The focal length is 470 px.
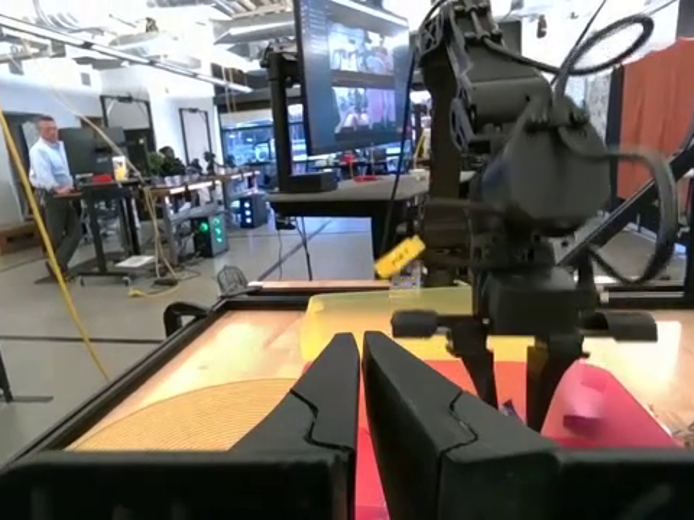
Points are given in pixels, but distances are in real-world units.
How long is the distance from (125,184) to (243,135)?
150.3 centimetres

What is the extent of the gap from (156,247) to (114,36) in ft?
7.820

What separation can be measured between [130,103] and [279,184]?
4.457 metres

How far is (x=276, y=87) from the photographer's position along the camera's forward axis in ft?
4.373

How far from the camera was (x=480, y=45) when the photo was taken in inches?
16.77

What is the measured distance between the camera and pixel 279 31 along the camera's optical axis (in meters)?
5.240

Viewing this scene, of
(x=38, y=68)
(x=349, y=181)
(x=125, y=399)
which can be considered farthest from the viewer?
(x=38, y=68)

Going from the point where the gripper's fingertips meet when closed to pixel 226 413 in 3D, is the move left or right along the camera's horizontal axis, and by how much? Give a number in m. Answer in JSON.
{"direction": "left", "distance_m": 0.129}

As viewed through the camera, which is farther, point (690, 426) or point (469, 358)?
point (690, 426)

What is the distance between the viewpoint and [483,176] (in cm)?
32.3

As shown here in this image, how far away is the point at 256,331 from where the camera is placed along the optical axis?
71.2 centimetres

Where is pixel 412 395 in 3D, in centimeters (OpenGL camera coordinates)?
(1.0, -2.1, -7.5)

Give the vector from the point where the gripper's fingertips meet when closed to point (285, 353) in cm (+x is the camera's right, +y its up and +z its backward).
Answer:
(-8.6, -10.6, -51.8)

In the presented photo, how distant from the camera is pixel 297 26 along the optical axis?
3.739ft

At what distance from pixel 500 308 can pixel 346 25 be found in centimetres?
121.6

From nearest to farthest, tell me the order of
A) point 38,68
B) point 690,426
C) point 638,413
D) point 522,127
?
1. point 522,127
2. point 638,413
3. point 690,426
4. point 38,68

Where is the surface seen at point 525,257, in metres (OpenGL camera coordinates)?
(0.125, 0.001, -0.340)

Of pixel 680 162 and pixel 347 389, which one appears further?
pixel 680 162

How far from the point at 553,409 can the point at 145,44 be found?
5.740 m

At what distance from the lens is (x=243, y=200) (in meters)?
5.370

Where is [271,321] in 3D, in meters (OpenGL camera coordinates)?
(-0.124, -0.100, -0.752)

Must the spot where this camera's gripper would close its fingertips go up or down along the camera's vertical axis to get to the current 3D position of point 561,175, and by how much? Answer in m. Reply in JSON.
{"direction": "up", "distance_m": 0.070}

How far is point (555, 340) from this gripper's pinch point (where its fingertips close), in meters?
0.273

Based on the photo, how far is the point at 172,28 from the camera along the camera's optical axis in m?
5.009

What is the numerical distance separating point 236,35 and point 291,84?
443.0 centimetres

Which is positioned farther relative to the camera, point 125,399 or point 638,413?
point 125,399

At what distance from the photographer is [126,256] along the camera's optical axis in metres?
4.888
